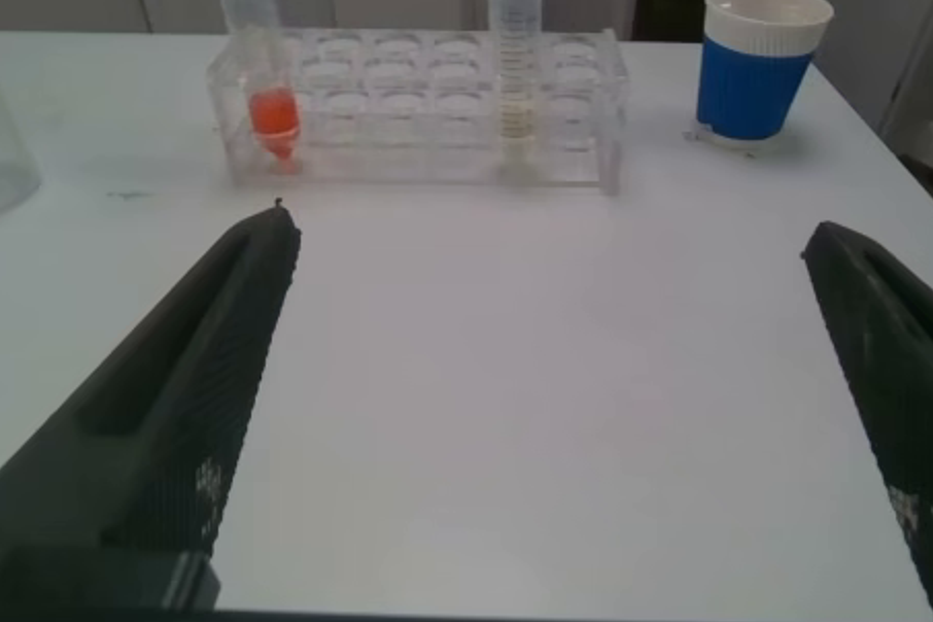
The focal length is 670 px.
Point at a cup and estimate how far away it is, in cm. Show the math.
Position in the image: (740, 50)
Endpoints: (702, 61), (805, 69)
Size in pixels = √((805 − 702)² + (69 − 61)²) = 103 px
Real size ≈ 6.3 cm
Depth = focal length × real size / size in pixels = 670 × 6.3 / 103 = 41.0 cm
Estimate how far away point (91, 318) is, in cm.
32.8
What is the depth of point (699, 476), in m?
0.263
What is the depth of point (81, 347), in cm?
31.3
